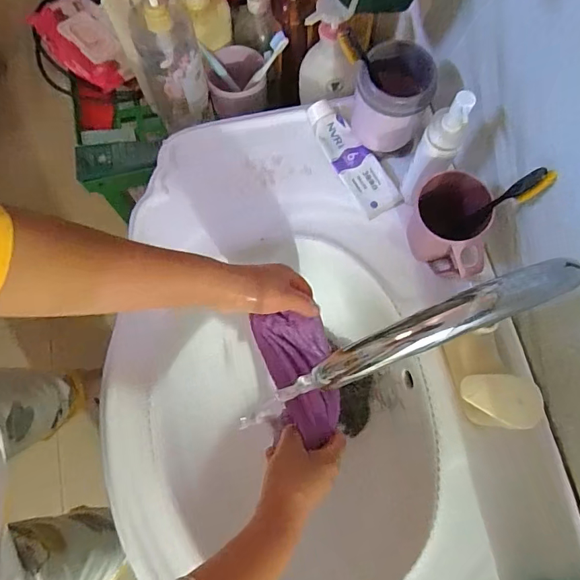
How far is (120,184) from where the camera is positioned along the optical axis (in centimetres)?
67.5

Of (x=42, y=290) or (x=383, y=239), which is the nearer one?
(x=42, y=290)

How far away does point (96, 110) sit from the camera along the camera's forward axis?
2.365 ft

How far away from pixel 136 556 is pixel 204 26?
0.668 m

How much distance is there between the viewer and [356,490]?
57.2 centimetres

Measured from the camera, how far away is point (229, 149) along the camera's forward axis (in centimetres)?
58.4

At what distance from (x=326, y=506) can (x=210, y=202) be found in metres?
0.414

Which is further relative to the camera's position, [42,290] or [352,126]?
[352,126]

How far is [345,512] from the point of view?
556 millimetres

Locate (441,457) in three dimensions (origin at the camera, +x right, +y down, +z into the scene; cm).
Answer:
(16.7, 18.4, 49.3)

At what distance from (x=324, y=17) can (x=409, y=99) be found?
0.160 metres

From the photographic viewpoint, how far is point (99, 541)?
681 mm

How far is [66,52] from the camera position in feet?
2.316

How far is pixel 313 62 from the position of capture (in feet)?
1.936

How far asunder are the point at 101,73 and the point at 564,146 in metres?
0.669

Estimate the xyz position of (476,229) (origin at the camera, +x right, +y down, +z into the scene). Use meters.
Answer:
(0.191, -0.062, 0.451)

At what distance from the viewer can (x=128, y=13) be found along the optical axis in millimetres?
553

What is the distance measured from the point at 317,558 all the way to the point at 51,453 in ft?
2.462

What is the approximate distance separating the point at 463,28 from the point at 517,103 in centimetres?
11.5

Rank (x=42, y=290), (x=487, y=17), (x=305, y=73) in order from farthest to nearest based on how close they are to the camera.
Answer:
(x=305, y=73) > (x=487, y=17) > (x=42, y=290)

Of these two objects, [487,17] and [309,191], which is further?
[309,191]

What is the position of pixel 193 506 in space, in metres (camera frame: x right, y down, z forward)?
(-0.115, 0.258, 0.541)

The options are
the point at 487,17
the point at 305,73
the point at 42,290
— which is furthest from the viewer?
the point at 305,73
